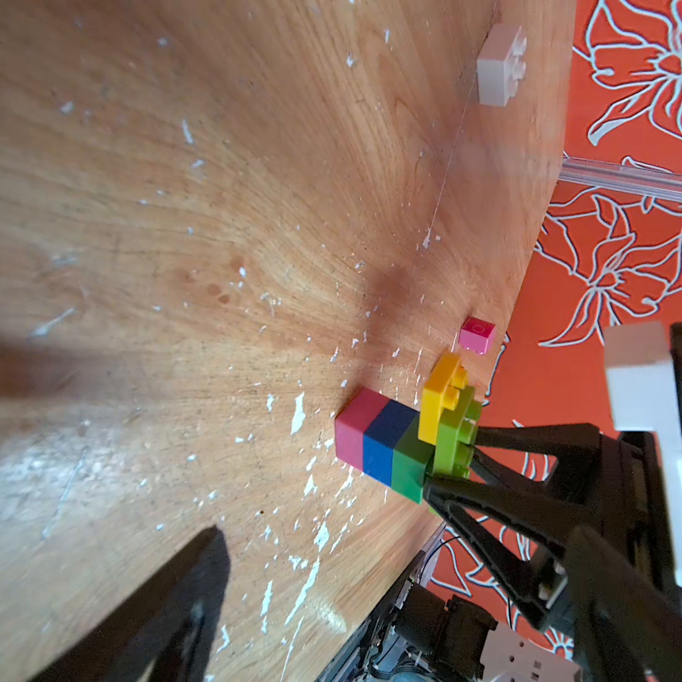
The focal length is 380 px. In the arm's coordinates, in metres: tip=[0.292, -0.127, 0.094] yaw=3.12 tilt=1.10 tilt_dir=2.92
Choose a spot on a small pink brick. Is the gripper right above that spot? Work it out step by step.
Small pink brick: at (476, 336)
Spot straight below the gripper: (183, 426)
Gap right in the picture ≈ 0.289 m
Gap up in the picture ≈ -0.157 m (measured parallel to the ground, though from here the point appears above the landing spot)
Picture right, in the arm's axes = (cos(yaw), sin(yaw)) = (cos(3.12), sin(3.12)) = (-1.000, 0.022)
Picture up, in the arm's axes = (-sin(yaw), cos(yaw)) = (-0.022, -1.000)
Move = gap right × picture right + gap up × picture up = 0.289 × (-1.000, 0.022) + (-0.157) × (-0.022, -1.000) = (-0.286, 0.163) m
Target = tip + move = (0.292, -0.127) + (-0.286, 0.163) = (0.006, 0.036) m
Length of the move = √((-0.286)² + 0.163²) = 0.329 m
Lined up (within 0.02 m)? 0.329 ≥ 0.02, so no
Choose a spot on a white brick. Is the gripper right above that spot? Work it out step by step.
White brick: at (502, 65)
Spot straight below the gripper: (183, 426)
Gap right in the picture ≈ 0.245 m
Gap up in the picture ≈ 0.077 m
Picture right, in the arm's axes = (cos(yaw), sin(yaw)) = (cos(3.12), sin(3.12)) = (-1.000, 0.022)
Picture up, in the arm's axes = (-sin(yaw), cos(yaw)) = (-0.022, -1.000)
Move = gap right × picture right + gap up × picture up = 0.245 × (-1.000, 0.022) + 0.077 × (-0.022, -1.000) = (-0.247, -0.072) m
Target = tip + move = (0.292, -0.127) + (-0.247, -0.072) = (0.045, -0.199) m
Length of the move = √((-0.247)² + (-0.072)²) = 0.257 m
Lined up (within 0.02 m)? 0.257 ≥ 0.02, so no
